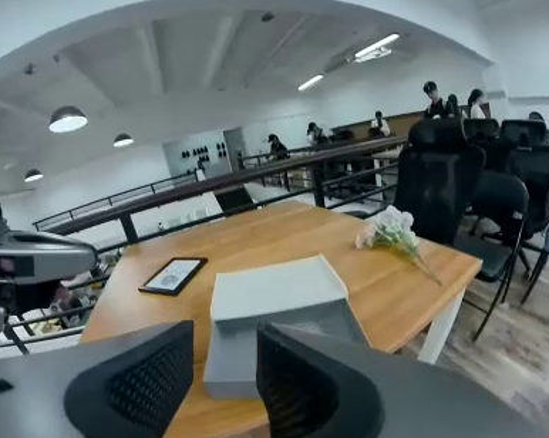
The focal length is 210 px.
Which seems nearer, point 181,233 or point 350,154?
point 181,233

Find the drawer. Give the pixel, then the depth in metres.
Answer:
[231,366], 0.308 metres

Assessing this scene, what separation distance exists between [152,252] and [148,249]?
0.235 feet

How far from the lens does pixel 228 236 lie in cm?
90.7

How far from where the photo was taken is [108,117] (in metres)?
4.217

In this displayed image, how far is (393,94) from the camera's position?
171.89 inches

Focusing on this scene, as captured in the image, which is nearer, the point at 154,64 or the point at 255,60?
the point at 154,64

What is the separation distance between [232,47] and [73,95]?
3409mm

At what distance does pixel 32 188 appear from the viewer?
12.070 ft

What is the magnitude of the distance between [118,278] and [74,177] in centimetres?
623.1

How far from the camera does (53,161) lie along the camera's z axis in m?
3.729

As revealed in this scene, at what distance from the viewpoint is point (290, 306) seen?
36.1cm

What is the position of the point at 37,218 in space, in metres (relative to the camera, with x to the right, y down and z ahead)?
(-6.767, -0.051, 3.943)

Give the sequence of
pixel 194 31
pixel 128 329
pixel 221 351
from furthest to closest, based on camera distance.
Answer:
pixel 194 31, pixel 128 329, pixel 221 351

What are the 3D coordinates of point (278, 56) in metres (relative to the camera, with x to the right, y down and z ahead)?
(0.227, -3.681, 4.297)

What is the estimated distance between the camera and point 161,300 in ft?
1.677

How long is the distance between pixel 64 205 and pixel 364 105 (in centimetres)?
856.0

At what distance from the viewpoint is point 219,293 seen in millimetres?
404
